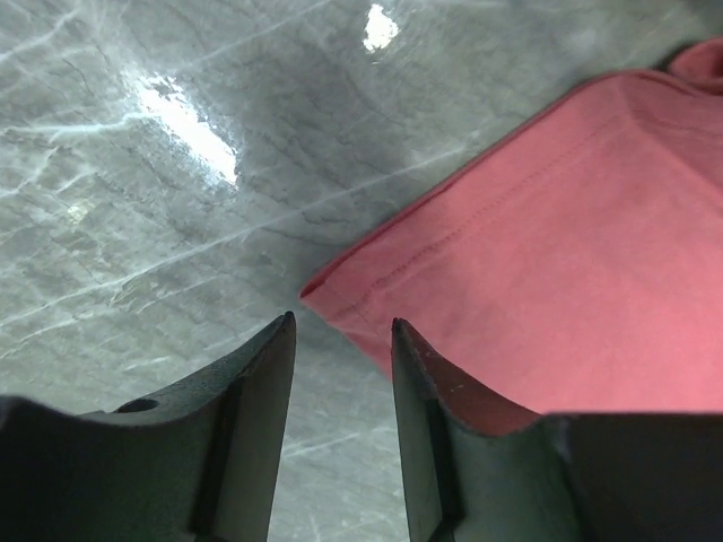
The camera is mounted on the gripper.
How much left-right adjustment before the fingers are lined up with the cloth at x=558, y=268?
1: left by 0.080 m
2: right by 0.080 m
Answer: 2
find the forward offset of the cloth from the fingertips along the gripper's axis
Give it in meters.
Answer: 0.027 m
